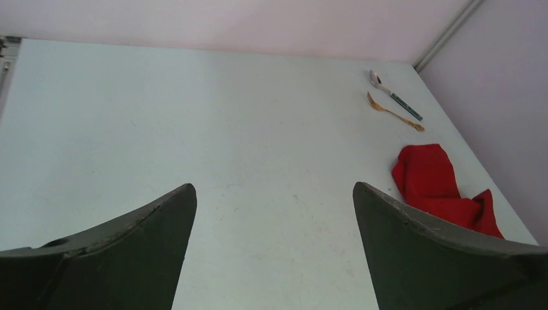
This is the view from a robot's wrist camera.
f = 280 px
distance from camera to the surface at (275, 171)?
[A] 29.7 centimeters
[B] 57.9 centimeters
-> [B]
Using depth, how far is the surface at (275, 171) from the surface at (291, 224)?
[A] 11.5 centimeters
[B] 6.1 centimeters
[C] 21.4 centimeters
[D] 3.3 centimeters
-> [A]
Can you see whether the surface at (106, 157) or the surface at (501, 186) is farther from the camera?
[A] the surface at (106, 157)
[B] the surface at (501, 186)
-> [B]
